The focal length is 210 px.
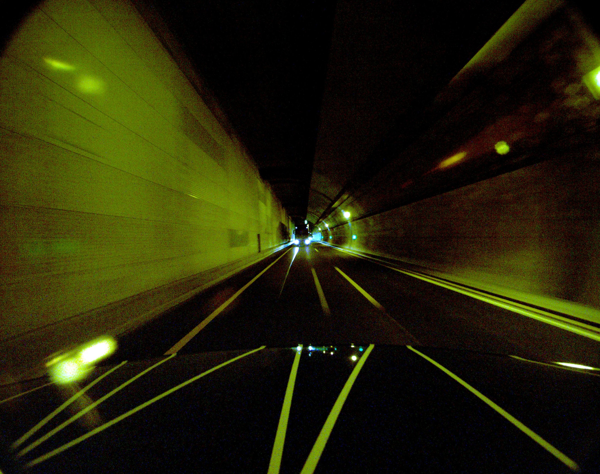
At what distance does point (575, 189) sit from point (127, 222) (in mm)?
9316

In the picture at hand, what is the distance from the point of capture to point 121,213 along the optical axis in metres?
4.49

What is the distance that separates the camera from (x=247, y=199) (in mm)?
14808

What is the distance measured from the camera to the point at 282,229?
3851cm

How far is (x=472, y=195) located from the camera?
669cm

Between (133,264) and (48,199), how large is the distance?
193 cm

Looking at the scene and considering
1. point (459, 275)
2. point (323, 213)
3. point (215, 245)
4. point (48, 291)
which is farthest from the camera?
point (323, 213)

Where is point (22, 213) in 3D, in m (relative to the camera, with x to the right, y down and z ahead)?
(-3.84, -0.36, 2.90)

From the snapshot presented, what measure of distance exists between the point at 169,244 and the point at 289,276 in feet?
15.3

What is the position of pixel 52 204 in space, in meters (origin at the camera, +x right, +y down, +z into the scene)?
(-3.86, -0.55, 3.27)

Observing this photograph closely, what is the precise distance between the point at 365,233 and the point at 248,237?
33.8 feet

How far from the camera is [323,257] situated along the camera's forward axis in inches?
664

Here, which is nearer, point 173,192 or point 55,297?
point 55,297

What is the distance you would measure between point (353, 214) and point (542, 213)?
16.0 metres

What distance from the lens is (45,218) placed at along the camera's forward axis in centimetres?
315

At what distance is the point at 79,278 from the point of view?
3580mm

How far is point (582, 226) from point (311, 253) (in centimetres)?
1783

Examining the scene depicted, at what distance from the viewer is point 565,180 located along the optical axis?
14.3ft

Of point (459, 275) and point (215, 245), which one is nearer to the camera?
point (459, 275)

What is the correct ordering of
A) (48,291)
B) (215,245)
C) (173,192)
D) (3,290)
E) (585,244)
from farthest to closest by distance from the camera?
(215,245) → (173,192) → (585,244) → (48,291) → (3,290)

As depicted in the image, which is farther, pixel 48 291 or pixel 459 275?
pixel 459 275

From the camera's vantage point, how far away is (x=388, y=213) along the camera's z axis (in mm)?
13238

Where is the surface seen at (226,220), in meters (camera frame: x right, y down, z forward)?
(-3.77, -0.96, 10.58)
